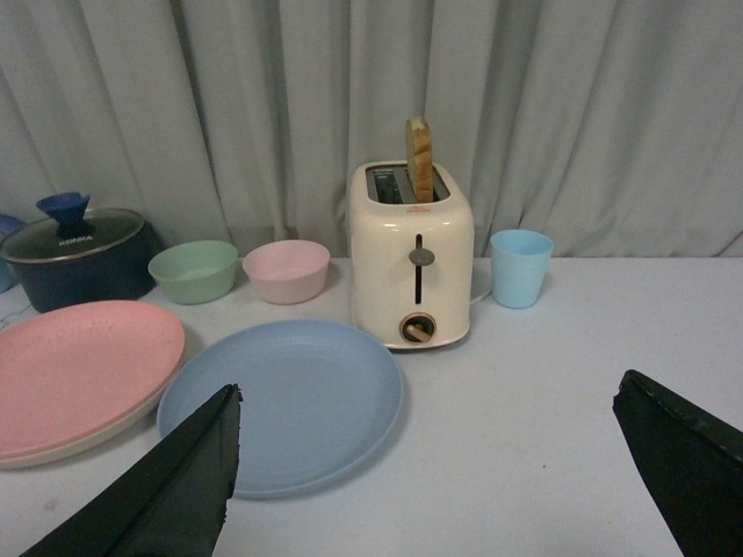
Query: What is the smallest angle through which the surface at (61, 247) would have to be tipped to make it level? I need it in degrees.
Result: 5 degrees.
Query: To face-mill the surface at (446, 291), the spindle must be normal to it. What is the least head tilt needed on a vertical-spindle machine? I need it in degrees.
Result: 87 degrees.
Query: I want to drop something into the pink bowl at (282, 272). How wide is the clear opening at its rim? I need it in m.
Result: 0.104 m.
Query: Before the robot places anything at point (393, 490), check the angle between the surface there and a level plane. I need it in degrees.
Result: 0 degrees.
